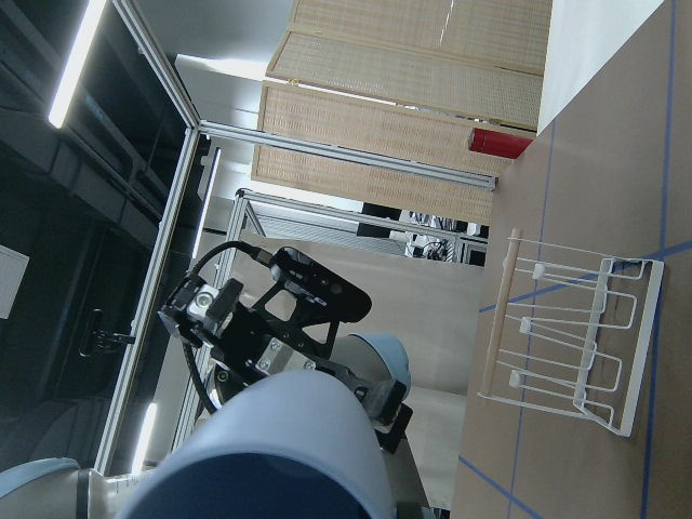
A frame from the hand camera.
Prompt: Pixel <475, 436>: less than 0.6 m from camera? Write 1 for yes and 0 for no.
Response: 0

Prompt: Pixel <388, 26>: less than 4.5 m from camera? Write 1 for yes and 0 for no.
Response: 1

Prompt: Pixel <357, 302>: less than 0.81 m from camera? Write 1 for yes and 0 for no.
Response: 1

Prompt: Pixel <204, 124>: less than 3.2 m from camera? Write 1 for yes and 0 for no.
Response: 1

Prompt: Pixel <500, 328>: less than 0.3 m from camera? Write 1 for yes and 0 for no.
Response: 0

